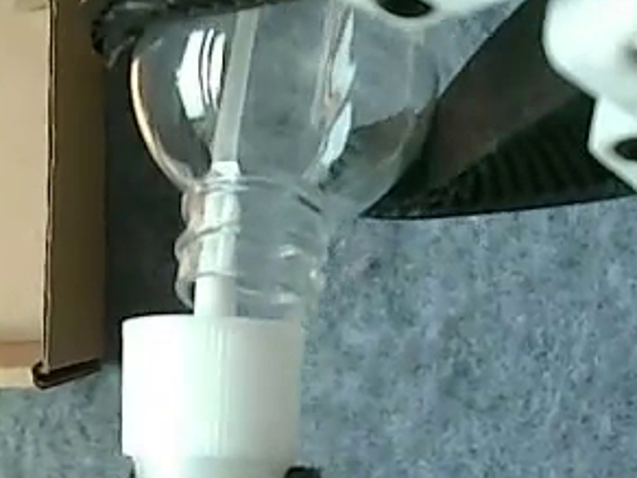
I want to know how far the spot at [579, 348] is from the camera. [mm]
246 mm
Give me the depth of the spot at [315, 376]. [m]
0.261 m
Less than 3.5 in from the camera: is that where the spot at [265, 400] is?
no
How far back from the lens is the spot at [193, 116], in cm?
14.5 cm
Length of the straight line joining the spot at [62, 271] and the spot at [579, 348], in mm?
128 mm
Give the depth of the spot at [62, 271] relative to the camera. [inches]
9.4 in
